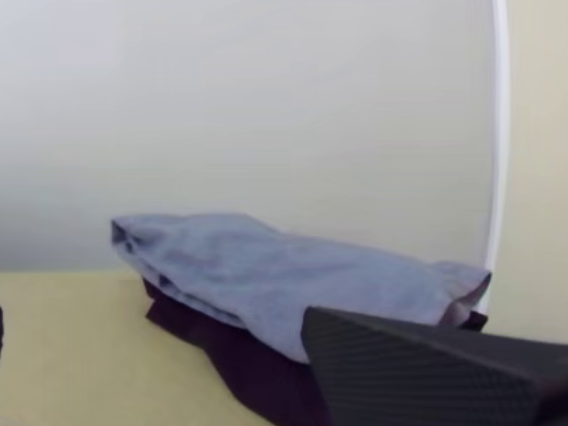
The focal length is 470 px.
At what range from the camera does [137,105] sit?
1.923 ft

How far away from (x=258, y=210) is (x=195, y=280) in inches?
11.51

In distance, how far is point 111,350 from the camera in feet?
1.19

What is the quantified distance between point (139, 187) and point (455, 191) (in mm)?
498

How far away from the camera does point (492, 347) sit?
0.07 m

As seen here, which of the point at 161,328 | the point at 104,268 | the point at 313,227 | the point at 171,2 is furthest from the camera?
the point at 313,227

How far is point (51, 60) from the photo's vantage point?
1.776 feet

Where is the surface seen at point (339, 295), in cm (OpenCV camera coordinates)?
(4.0, 5.6, 32.1)

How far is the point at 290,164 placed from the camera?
0.66 meters

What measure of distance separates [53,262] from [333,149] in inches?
16.95

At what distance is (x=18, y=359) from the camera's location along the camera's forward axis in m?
0.33

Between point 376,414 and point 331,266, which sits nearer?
point 376,414

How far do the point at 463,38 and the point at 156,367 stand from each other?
0.66 m

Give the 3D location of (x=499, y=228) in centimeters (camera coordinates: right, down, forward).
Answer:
(38.5, 2.9, 76.8)

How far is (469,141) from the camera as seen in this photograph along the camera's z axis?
72.9cm

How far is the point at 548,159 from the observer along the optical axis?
2.162 ft

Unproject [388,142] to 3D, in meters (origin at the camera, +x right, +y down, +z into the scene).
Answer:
(0.160, -0.102, 0.690)

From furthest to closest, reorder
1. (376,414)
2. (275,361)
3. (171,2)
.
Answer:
1. (171,2)
2. (275,361)
3. (376,414)

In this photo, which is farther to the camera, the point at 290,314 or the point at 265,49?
the point at 265,49

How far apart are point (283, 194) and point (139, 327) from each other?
317mm

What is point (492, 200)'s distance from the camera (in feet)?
2.52

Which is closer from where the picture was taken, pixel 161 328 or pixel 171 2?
pixel 161 328

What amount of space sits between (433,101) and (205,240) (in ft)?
1.53
